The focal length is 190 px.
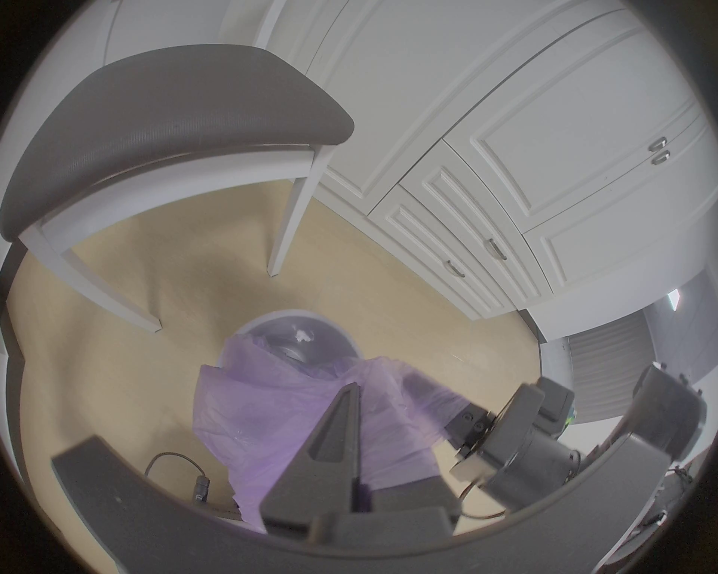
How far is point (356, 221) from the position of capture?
725 millimetres

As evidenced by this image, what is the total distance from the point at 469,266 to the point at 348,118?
680mm

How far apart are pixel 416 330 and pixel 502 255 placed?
421mm

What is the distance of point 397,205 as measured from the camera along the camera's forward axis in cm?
60.5

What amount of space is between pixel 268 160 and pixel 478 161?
20.05 inches

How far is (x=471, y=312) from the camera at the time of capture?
0.908 metres

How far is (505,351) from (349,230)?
1.308m

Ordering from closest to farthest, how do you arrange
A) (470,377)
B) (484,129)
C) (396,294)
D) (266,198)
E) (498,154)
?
(484,129) < (498,154) < (266,198) < (396,294) < (470,377)

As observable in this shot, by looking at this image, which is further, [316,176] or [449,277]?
[449,277]

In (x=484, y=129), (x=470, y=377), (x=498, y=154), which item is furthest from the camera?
(x=470, y=377)

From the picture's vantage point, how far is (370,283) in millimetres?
687

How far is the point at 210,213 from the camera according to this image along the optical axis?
18.54 inches

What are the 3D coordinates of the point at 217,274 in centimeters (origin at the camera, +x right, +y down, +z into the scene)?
(-36.5, -3.4, 43.4)

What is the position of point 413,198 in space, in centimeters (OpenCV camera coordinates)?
(17.2, -28.3, 56.4)

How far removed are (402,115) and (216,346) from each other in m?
0.723

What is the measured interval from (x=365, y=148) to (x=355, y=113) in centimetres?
10.5

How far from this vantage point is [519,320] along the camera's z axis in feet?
4.864

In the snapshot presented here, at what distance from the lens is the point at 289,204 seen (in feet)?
0.976

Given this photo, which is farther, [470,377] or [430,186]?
[470,377]

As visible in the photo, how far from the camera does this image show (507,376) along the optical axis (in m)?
1.032

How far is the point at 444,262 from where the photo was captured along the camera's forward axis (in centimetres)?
72.6

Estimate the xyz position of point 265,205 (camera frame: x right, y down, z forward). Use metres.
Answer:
(-0.311, -0.277, 0.579)

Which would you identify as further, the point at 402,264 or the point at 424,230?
the point at 402,264
